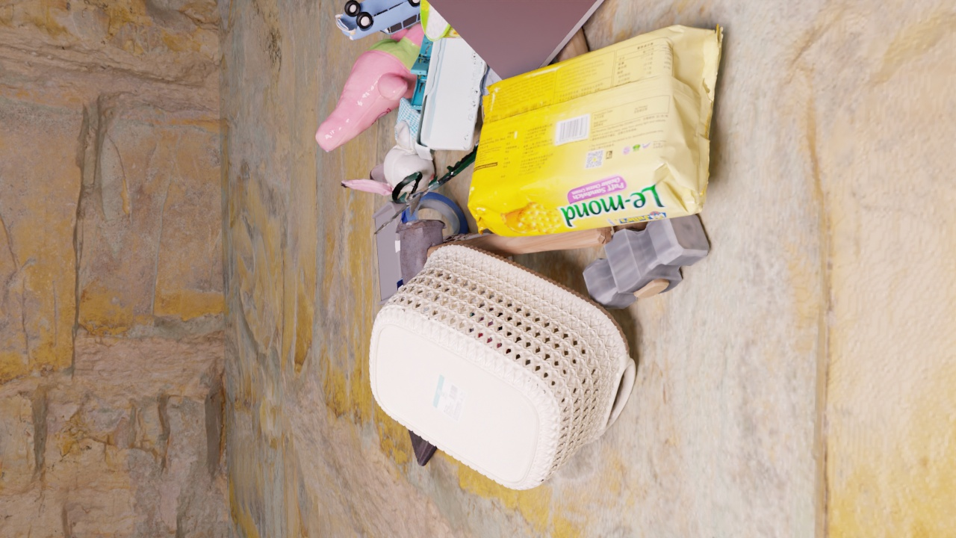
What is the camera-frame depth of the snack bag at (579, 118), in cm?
60.4
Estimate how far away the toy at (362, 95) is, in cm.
104.7
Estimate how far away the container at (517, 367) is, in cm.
67.2
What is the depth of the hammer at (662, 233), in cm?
67.0
